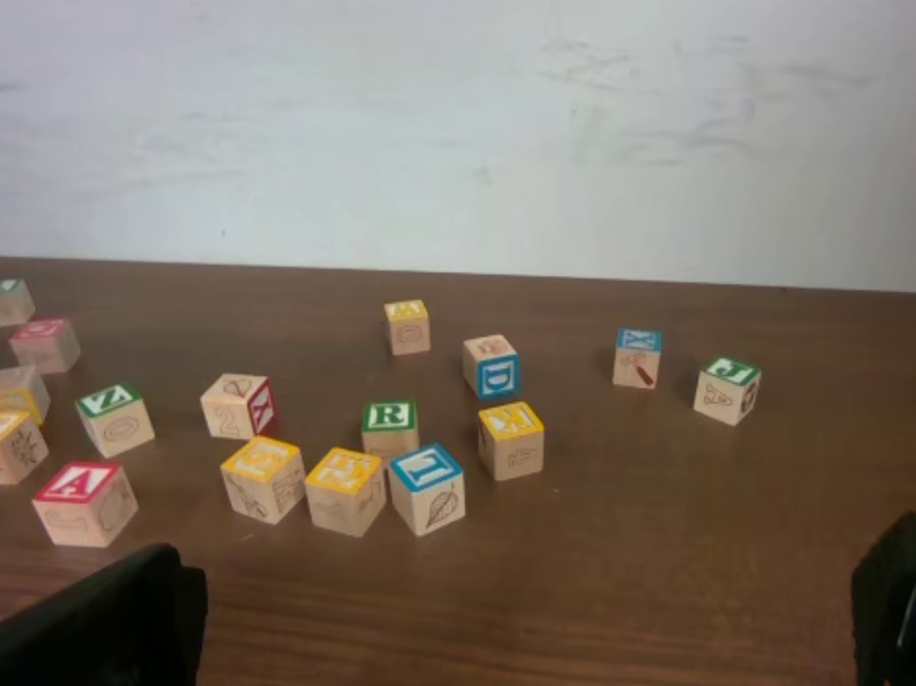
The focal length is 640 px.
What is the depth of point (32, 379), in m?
0.420
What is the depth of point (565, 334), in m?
0.541
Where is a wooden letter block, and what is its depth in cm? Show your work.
Pixel: (344, 479)
Endpoints: (306, 483), (385, 500)
Span in the image = sqrt((385 - 306)^2 + (500 - 483)^2) = 81 px
Real span ≈ 4.2 cm
Depth = focal length * real span / span in the image = 640 * 4.2 / 81 = 33.2 cm
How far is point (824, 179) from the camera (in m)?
0.578
